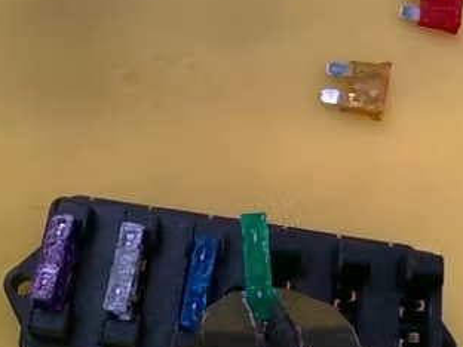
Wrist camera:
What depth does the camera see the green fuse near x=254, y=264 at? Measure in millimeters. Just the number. 101
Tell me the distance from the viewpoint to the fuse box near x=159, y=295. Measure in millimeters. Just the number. 124
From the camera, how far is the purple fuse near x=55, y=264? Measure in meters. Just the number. 0.118
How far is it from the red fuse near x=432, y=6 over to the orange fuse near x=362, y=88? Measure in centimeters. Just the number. 3.8
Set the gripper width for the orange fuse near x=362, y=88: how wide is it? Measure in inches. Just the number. 0.7
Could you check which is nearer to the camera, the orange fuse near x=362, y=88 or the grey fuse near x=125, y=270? grey fuse
